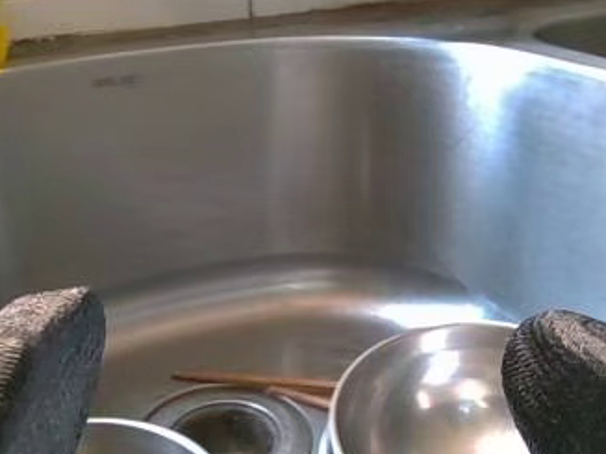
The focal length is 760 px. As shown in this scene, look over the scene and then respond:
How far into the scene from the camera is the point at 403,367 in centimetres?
39.8

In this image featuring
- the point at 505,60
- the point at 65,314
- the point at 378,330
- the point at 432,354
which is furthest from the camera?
the point at 378,330

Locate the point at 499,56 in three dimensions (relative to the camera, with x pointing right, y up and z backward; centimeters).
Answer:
(11.9, 10.4, -47.2)

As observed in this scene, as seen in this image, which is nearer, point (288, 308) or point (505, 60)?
point (505, 60)

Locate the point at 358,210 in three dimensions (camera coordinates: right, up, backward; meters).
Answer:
(0.038, 0.012, -0.539)

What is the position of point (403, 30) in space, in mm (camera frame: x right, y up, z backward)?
(67, 134, -526)

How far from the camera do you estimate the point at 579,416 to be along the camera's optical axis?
8.5 cm

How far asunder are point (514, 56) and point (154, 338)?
0.292 metres

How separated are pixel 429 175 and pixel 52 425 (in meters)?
0.453

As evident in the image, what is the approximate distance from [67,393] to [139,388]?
41.1 cm

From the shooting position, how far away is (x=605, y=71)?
419 mm

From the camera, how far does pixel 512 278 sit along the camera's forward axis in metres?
0.486

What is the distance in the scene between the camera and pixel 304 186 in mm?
538

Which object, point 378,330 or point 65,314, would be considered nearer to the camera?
point 65,314

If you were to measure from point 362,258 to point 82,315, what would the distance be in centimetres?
46.2

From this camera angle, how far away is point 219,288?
0.541 metres

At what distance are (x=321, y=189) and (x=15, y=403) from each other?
0.476 metres

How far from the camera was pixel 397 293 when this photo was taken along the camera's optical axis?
0.535 metres

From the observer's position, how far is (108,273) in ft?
1.670

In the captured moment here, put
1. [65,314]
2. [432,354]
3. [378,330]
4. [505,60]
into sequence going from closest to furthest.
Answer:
[65,314] < [432,354] < [505,60] < [378,330]

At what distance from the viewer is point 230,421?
0.466 meters

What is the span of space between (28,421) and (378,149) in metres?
0.466

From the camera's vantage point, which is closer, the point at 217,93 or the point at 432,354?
the point at 432,354
